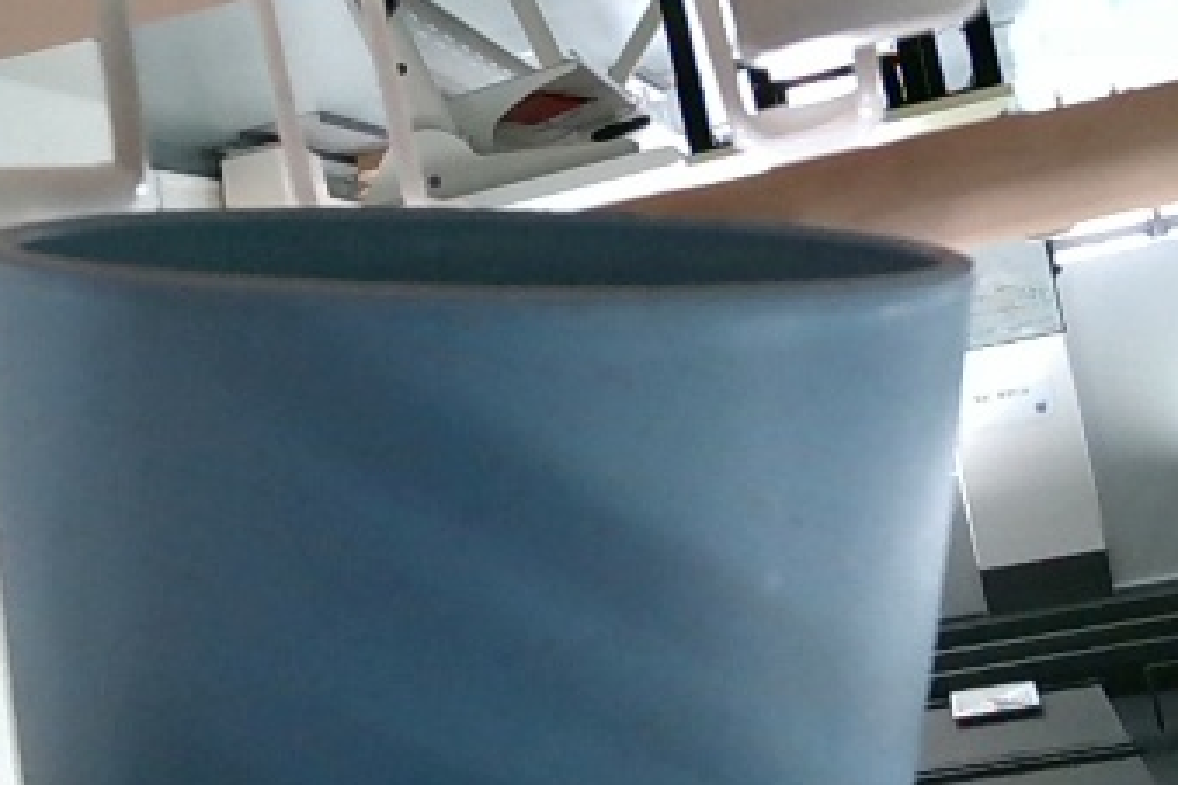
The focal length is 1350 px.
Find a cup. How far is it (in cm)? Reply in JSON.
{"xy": [460, 689], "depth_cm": 8.3}
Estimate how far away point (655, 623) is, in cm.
8.5
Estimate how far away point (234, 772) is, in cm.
8.6
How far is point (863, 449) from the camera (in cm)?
9.1
